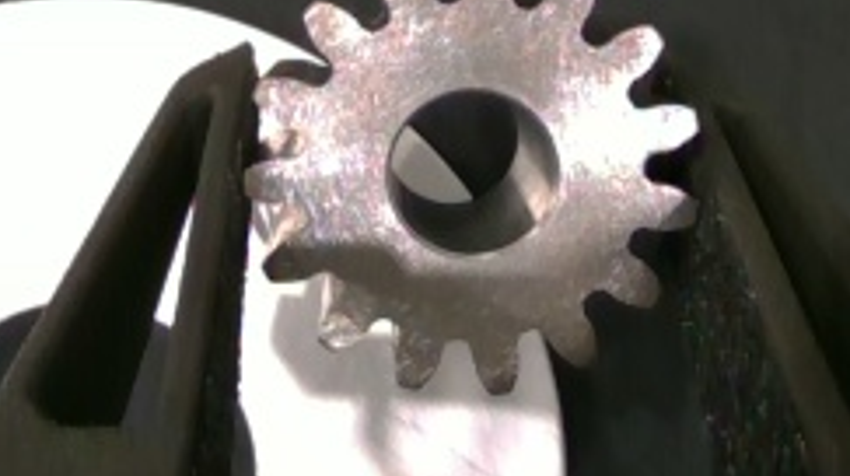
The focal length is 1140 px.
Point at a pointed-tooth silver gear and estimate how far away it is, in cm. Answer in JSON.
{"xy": [484, 288], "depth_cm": 10.5}
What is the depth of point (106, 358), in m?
0.087
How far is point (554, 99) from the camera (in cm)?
10.4
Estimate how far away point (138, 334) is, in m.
0.091
